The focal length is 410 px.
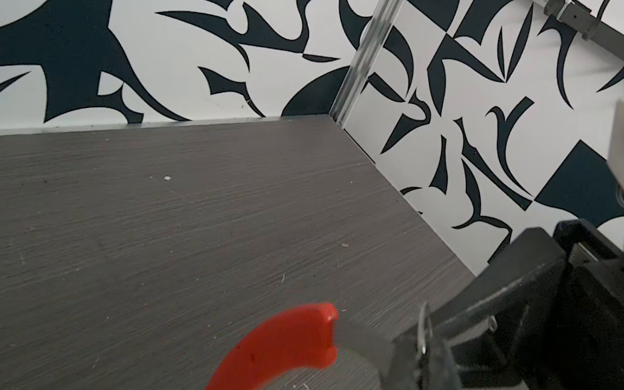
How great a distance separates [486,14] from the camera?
0.68 meters

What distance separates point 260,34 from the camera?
73.8 centimetres

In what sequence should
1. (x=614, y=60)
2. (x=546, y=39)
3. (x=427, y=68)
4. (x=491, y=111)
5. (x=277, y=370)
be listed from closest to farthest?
(x=277, y=370), (x=614, y=60), (x=546, y=39), (x=491, y=111), (x=427, y=68)

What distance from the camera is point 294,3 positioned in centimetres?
72.6

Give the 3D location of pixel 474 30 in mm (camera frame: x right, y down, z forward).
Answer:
(311, -295, 703)

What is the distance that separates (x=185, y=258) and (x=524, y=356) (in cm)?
45.6

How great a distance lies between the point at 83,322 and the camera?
473 mm

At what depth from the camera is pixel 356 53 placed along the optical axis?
90.0 cm

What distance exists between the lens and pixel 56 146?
2.027ft

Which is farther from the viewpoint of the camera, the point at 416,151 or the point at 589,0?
the point at 416,151

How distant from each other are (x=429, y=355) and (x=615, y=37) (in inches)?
25.60

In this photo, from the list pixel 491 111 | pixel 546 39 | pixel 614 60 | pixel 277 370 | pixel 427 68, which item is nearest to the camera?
pixel 277 370

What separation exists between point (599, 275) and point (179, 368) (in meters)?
0.42

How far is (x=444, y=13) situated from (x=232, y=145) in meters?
0.47

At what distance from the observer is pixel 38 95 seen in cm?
62.6

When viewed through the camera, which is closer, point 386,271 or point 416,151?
point 386,271

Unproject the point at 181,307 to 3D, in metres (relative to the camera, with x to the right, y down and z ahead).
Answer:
(-0.130, 0.109, 0.512)

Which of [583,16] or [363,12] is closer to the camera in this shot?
[583,16]

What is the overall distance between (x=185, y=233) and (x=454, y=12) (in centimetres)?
58.9

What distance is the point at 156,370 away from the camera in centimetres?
46.0

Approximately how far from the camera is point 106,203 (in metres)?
0.58

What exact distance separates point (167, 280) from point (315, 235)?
20.9 centimetres

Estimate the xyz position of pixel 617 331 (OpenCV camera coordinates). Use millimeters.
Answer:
(104, 45, 124)
